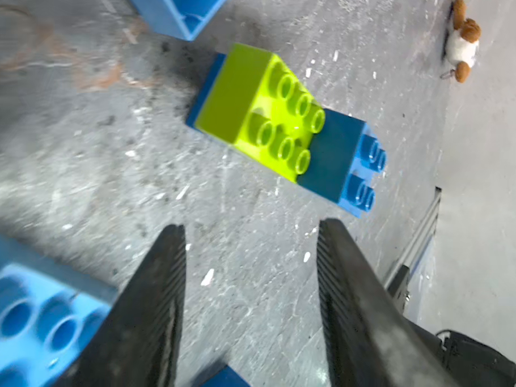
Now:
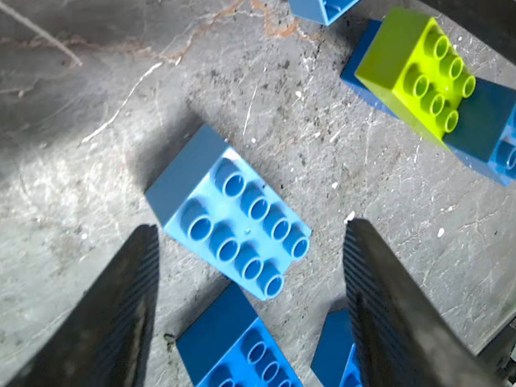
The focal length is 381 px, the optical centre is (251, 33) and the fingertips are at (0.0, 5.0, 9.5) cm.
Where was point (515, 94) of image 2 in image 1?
[360, 125]
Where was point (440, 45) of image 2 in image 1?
[285, 84]
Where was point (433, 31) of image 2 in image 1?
[277, 69]
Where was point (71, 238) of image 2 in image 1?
out of view
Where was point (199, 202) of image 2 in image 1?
out of view
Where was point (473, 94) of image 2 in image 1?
[323, 128]
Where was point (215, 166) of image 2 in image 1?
out of view
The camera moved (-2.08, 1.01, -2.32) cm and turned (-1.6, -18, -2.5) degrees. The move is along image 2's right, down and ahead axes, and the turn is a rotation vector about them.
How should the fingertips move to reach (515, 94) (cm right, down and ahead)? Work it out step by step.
Same point in image 1: (360, 125)
Lens distortion: small
Corrected for the turn = (360, 125) rotated by (1.6, 18, 2.5) degrees = (501, 135)
Shift in y = 135 - 94 = 41 px
Pixels from centre = 135 - 33 = 102 px
Depth = (focal length · move down - pixels from centre · move ahead) / shift = (381 · 1.01 - 102 · (-2.32)) / 41 = (384.81 - (-236.64)) / 41 = 621.45 / 41 = 15.2 cm
Right of the camera = (x - centre x) · depth / focal length = (515 - 251) · 15.2 / 381 = 10.5 cm
Down from the camera = (y - centre y) · depth / focal length = (94 - 33) · 15.2 / 381 = 2.4 cm
Offset = (right, down, depth) - fingertips = (10.5, 2.4, 15.2) - (0.0, 5.0, 9.5) = (10.5, -2.6, 5.7) cm
Would closing now pinch that exact spot? no
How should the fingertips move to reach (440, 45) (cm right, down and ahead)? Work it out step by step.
Same point in image 1: (285, 84)
Lens distortion: small
Corrected for the turn = (285, 84) rotated by (1.6, 18, 2.5) degrees = (411, 81)
Shift in y = 81 - 45 = 36 px
Pixels from centre = 81 - 33 = 48 px
Depth = (focal length · move down - pixels from centre · move ahead) / shift = (381 · 1.01 - 48 · (-2.32)) / 36 = (384.81 - (-111.36)) / 36 = 496.17 / 36 = 13.8 cm
Right of the camera = (x - centre x) · depth / focal length = (440 - 251) · 13.8 / 381 = 6.8 cm
Down from the camera = (y - centre y) · depth / focal length = (45 - 33) · 13.8 / 381 = 0.4 cm
Offset = (right, down, depth) - fingertips = (6.8, 0.4, 13.8) - (0.0, 5.0, 9.5) = (6.8, -4.6, 4.3) cm
Would closing now pinch that exact spot? no
